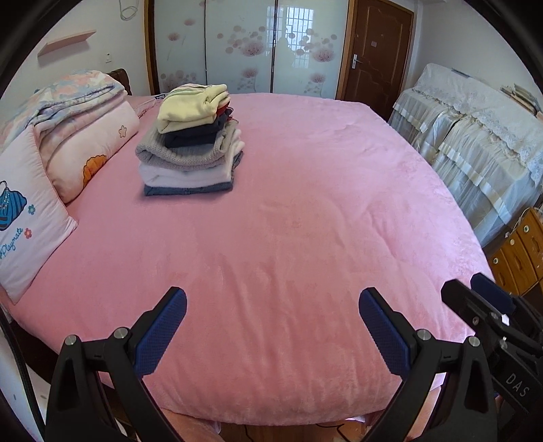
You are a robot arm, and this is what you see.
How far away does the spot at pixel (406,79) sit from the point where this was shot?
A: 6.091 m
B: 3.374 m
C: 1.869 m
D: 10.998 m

C

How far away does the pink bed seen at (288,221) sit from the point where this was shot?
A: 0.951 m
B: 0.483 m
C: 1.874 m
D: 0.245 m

B

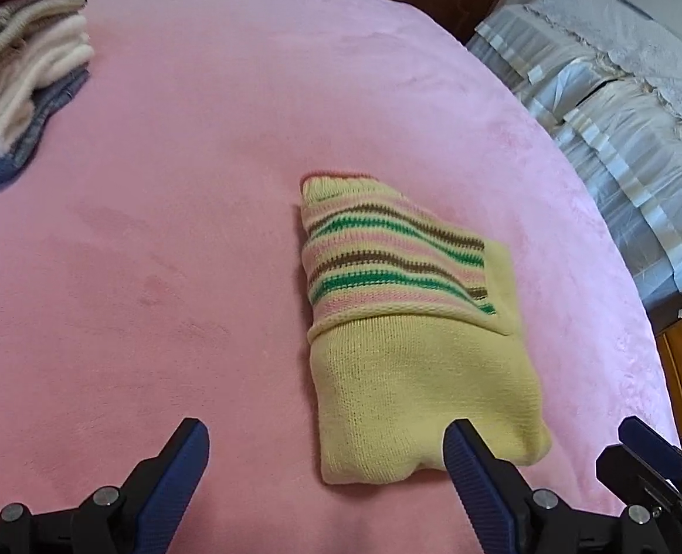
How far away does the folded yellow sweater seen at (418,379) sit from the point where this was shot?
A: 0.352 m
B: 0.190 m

B

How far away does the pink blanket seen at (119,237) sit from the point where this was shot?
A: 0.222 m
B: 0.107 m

A

